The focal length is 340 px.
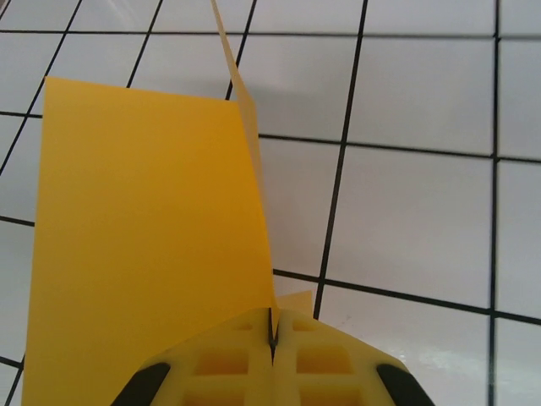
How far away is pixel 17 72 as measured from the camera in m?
0.34

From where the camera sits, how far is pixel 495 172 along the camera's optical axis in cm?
21.7

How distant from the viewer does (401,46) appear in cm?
26.2

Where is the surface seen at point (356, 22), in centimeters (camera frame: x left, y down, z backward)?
(-7.3, -15.3, -27.8)

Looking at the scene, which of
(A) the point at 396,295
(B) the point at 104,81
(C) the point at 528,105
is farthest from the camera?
(B) the point at 104,81

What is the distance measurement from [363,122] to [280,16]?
0.433 feet

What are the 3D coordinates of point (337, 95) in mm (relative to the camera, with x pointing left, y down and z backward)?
(-53, -85, -259)

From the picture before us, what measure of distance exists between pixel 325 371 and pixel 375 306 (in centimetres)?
14.8

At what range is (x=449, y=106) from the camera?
0.24 metres

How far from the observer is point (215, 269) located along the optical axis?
20.9 cm

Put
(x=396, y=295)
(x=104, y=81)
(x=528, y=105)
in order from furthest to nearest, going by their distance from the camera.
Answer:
(x=104, y=81), (x=528, y=105), (x=396, y=295)

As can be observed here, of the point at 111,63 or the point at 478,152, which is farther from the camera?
the point at 111,63

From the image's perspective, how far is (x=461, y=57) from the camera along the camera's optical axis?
249mm

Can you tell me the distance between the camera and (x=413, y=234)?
0.705 ft

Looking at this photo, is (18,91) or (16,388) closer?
(16,388)

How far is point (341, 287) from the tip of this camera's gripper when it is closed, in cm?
12.9

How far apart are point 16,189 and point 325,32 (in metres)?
0.30

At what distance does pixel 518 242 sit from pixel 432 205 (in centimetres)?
5.3

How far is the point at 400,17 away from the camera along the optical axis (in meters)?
0.27

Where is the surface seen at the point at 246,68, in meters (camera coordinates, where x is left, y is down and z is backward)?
(0.019, -0.117, -0.285)

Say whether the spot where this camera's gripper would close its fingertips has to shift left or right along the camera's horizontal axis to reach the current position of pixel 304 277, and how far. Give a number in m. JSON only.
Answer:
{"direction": "right", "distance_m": 0.022}

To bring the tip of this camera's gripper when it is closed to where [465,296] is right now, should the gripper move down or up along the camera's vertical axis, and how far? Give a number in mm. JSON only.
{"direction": "down", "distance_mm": 20}

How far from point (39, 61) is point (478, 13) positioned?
16.04 inches

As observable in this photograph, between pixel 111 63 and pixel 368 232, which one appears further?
pixel 111 63

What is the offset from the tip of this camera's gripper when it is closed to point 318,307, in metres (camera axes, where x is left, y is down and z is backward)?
(-0.030, 0.031, -0.119)

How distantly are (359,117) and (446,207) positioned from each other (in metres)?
0.09

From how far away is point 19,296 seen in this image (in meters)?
0.26
